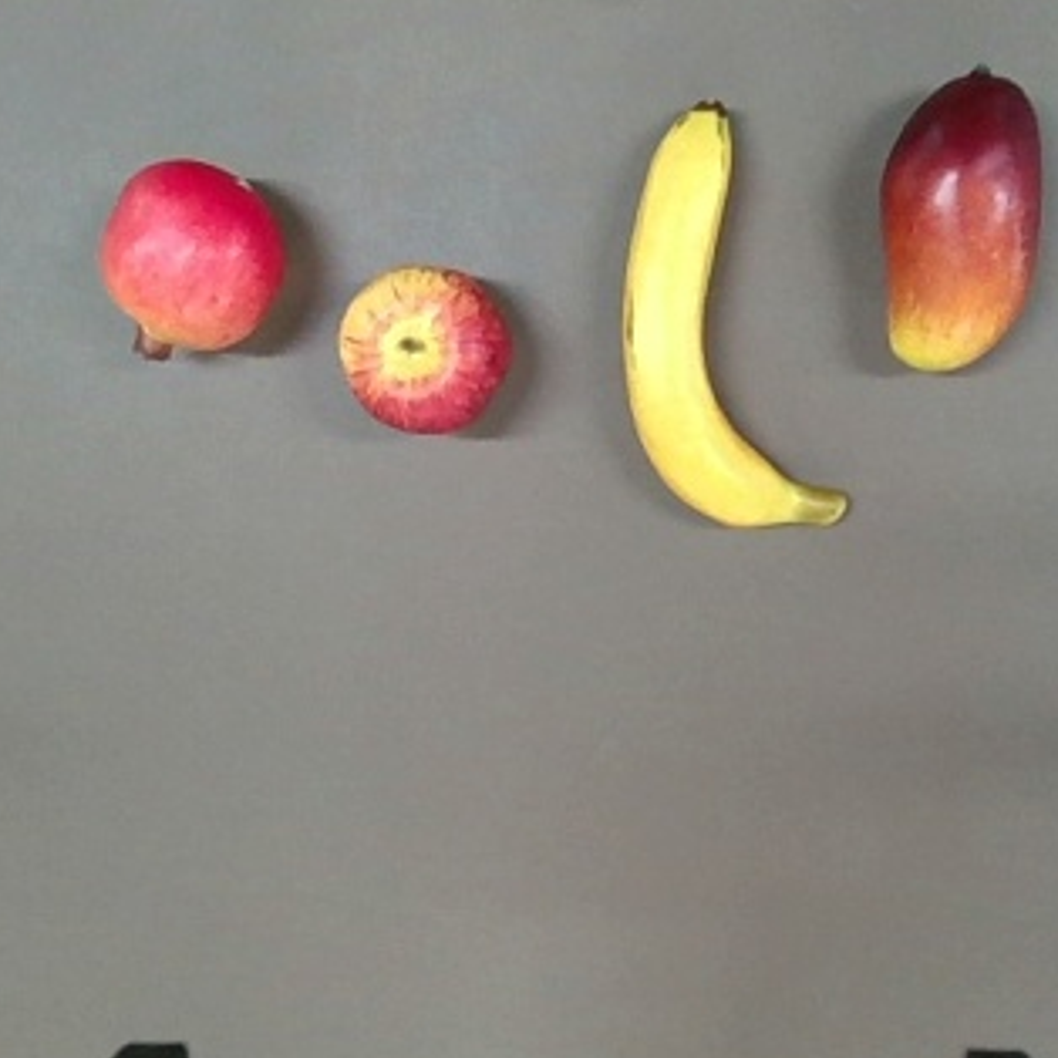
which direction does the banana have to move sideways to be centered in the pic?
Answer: Left
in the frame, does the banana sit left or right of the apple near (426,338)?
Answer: Right
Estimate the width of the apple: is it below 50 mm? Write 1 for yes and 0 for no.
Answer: 0
